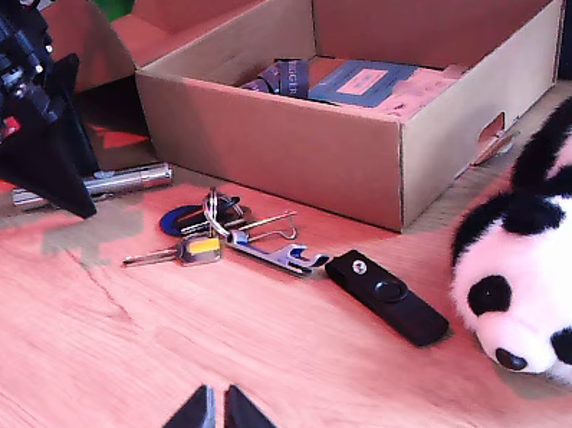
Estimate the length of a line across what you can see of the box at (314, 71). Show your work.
Actual size: about 31.1 cm
Edge pixels: (72, 16), (517, 117)
Size in the image = sqrt((517 - 72)^2 + (117 - 16)^2) = 456 px
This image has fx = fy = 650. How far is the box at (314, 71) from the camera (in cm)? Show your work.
Depth = focal length * actual size / size in the image = 650 * 31.1 / 456 = 44.3 cm
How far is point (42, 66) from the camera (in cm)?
39.7
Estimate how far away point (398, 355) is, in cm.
29.5
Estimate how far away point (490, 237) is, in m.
0.269
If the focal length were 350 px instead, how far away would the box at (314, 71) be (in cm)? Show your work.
Depth = focal length * actual size / size in the image = 350 * 31.1 / 456 = 23.9 cm
